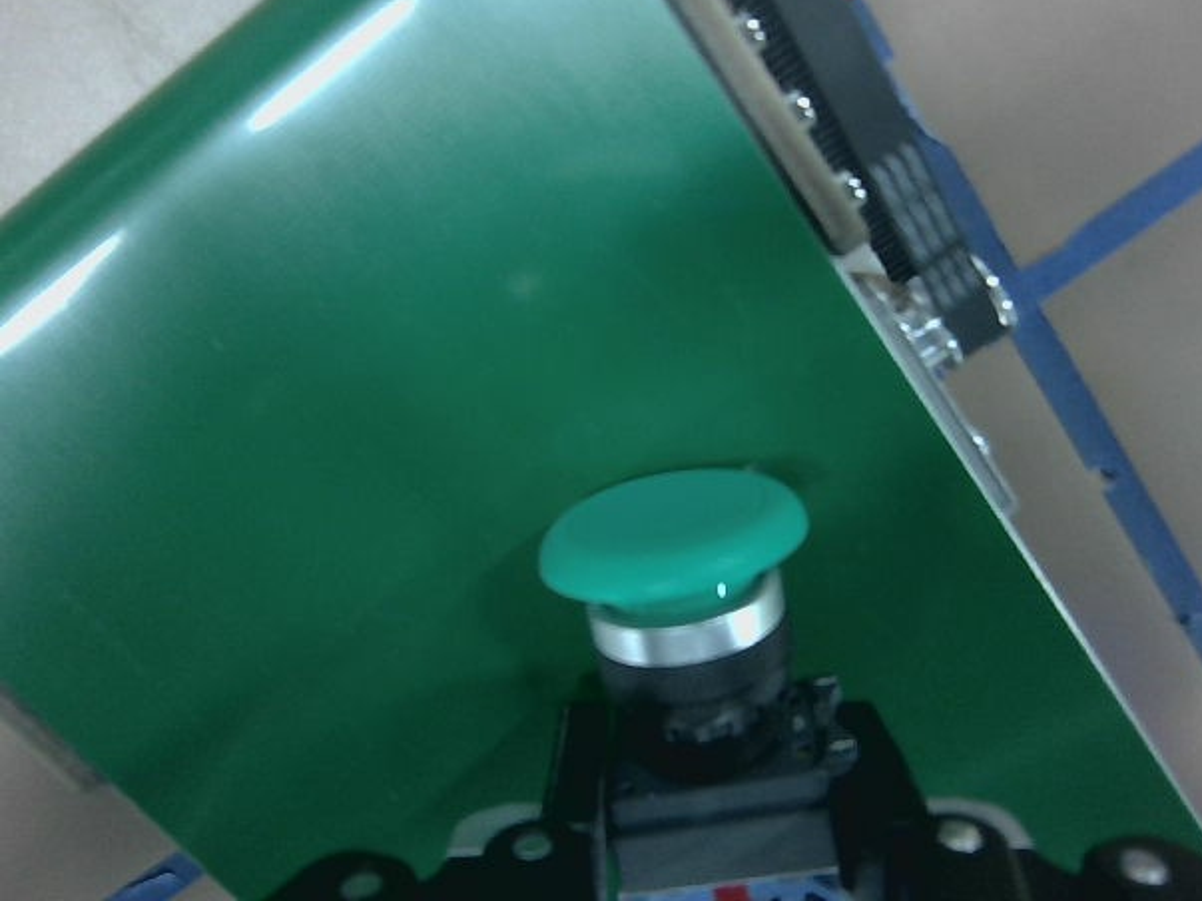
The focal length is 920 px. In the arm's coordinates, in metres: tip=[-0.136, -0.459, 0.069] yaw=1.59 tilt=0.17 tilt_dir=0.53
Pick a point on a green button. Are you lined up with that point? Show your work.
Green button: at (670, 547)
Going straight down, the gripper lands at: (715, 757)
Offset right in the picture: about -0.009 m
Offset up in the picture: about 0.046 m
Picture right, in the arm's axes = (cos(yaw), sin(yaw)) = (cos(1.59), sin(1.59)) = (-0.019, 1.000)
Picture up, in the arm's axes = (-sin(yaw), cos(yaw)) = (-1.000, -0.019)
Move = offset right * picture right + offset up * picture up = -0.009 * (-0.019, 1.000) + 0.046 * (-1.000, -0.019) = (-0.046, -0.010) m
New position = tip + move = (-0.136, -0.459) + (-0.046, -0.010) = (-0.182, -0.469) m
Distance to move = sqrt((-0.046)^2 + (-0.010)^2) = 0.047 m
Lined up (within 0.02 m)? 0.047 >= 0.02, so no
